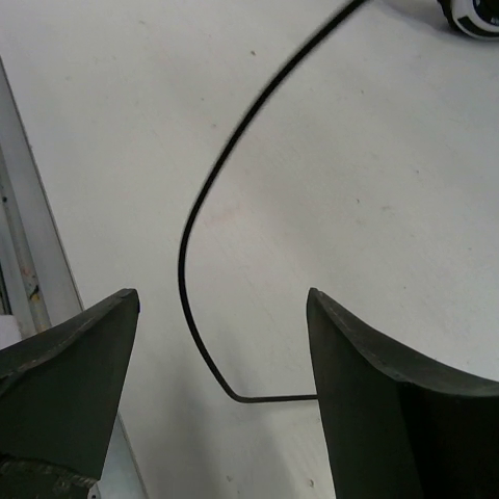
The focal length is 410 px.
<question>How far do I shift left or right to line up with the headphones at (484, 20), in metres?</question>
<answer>0.224 metres to the right or so.</answer>
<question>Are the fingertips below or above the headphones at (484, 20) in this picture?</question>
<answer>The fingertips appear below the headphones at (484, 20) in the picture.</answer>
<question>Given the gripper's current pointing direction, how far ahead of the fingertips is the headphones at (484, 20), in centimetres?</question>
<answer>The headphones at (484, 20) is 30.8 centimetres ahead.</answer>
